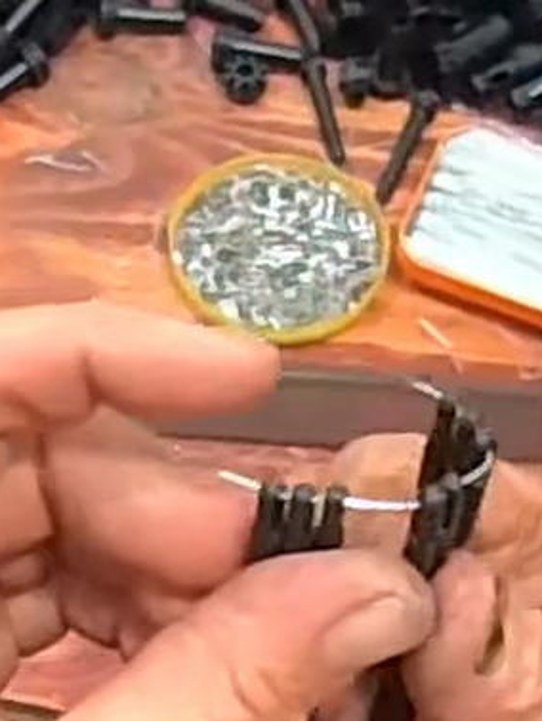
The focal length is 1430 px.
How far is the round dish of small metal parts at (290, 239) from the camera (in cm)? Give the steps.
Opposite edges: (162, 247), (390, 247)
True span ≈ 8.9 cm
Span in the image = 390 - 162 = 228 px
Distance from the camera = focal length * true span / span in the image = 1430 * 8.9 / 228 = 55.8 cm
